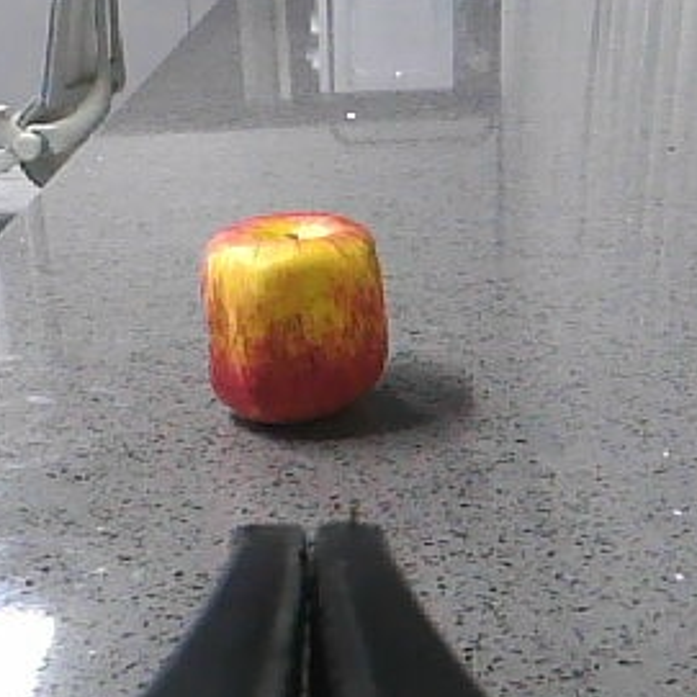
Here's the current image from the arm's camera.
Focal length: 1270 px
Operator: Measured side to side, is the apple seen at (294,276) larger than 0.1 metres? Answer yes or no.
Robot: No.
Operator: distance camera the apple seen at (294,276)
Report lengths in m. No need to be exact.
Robot: Somewhere near 0.42 metres.
